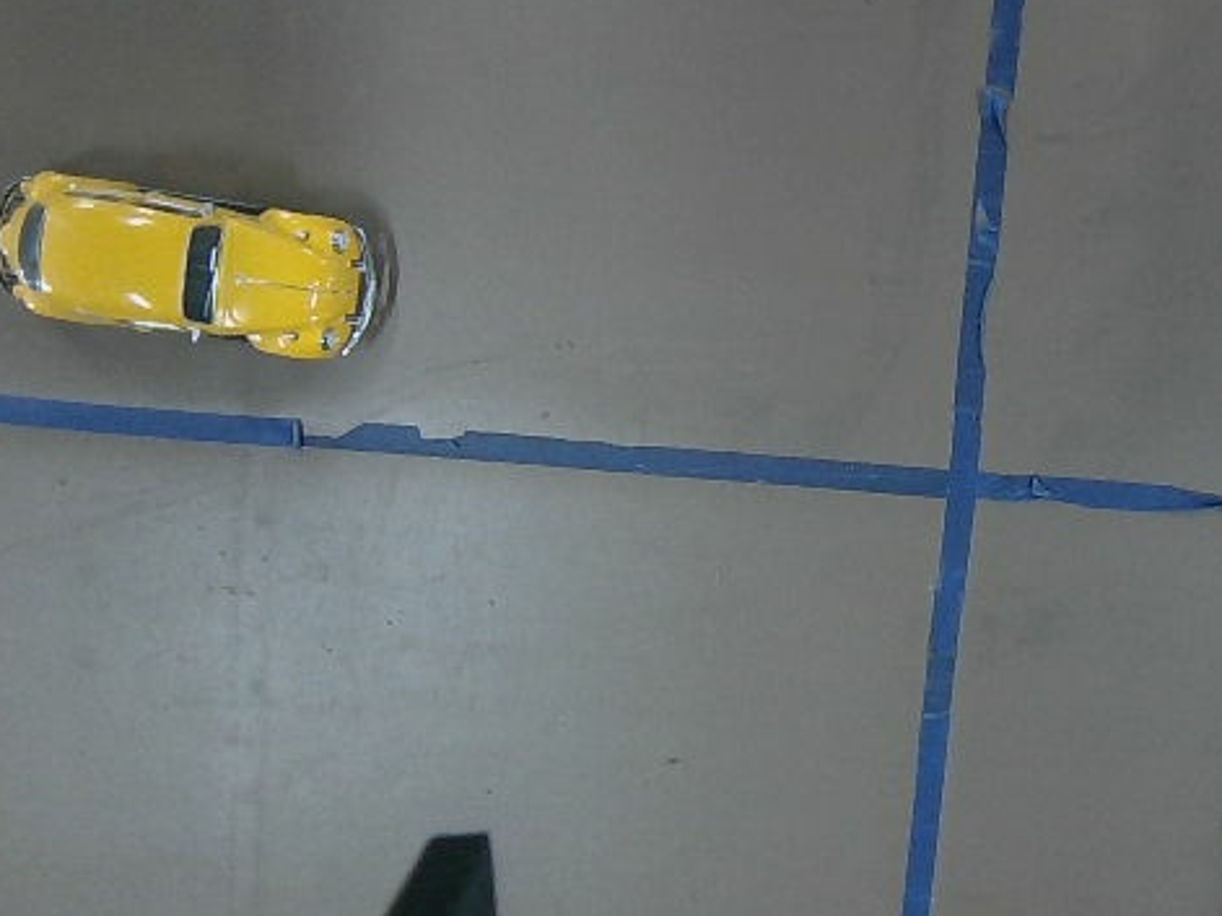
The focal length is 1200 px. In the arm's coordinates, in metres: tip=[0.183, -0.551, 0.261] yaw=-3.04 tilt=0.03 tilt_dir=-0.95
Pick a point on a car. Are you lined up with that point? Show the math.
Car: pixel (92, 250)
Going straight down, the gripper lands at: (811, 534)
Error right in the picture: about -0.225 m
Error up in the picture: about 0.101 m
Picture right, in the arm's axes = (cos(yaw), sin(yaw)) = (cos(-3.04), sin(-3.04)) = (-0.995, -0.101)
Picture up, in the arm's axes = (-sin(yaw), cos(yaw)) = (0.101, -0.995)
Move = error right * picture right + error up * picture up = -0.225 * (-0.995, -0.101) + 0.101 * (0.101, -0.995) = (0.234, -0.078) m
Goal = tip + move = (0.183, -0.551) + (0.234, -0.078) = (0.417, -0.629) m
Distance to move = sqrt(0.234^2 + (-0.078)^2) = 0.247 m
Lined up (within 0.02 m)? 0.247 >= 0.02, so no
